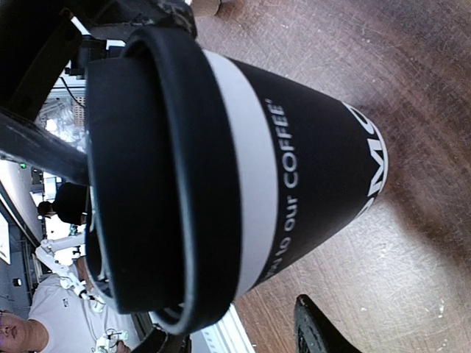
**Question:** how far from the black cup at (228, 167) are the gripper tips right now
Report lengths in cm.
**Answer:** Looks like 7.7 centimeters.

